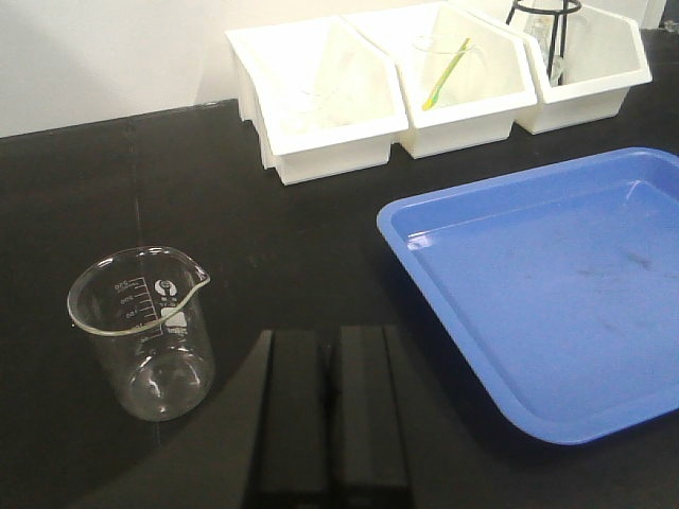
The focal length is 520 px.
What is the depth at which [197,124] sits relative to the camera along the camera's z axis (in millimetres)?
719

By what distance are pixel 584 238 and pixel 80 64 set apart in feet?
2.121

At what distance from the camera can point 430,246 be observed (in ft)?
1.619

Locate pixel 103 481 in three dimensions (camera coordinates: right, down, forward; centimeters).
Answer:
(-14.3, 15.9, 33.2)

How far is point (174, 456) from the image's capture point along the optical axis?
0.072m

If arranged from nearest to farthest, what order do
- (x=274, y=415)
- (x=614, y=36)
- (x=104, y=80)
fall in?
(x=274, y=415)
(x=614, y=36)
(x=104, y=80)

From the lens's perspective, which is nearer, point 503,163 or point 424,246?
point 424,246

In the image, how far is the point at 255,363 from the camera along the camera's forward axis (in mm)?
100

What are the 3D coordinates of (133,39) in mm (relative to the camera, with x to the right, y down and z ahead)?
(-262, -257, 699)

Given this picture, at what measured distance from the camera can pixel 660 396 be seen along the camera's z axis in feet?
1.071

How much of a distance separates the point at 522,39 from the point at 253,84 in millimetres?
314

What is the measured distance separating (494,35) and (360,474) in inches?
25.49

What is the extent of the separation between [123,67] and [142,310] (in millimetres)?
461

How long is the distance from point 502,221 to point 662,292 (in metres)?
0.146

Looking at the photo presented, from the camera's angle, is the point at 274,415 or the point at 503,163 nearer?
the point at 274,415

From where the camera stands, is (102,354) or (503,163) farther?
(503,163)

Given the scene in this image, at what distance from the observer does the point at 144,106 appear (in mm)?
754

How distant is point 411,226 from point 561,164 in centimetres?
17.5

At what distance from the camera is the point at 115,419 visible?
1.204ft

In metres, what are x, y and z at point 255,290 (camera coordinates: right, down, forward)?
(-0.066, 0.052, 0.462)

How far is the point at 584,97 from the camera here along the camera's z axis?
0.620m

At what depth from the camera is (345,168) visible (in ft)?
1.972

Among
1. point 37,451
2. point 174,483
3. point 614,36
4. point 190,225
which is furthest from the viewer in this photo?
point 614,36
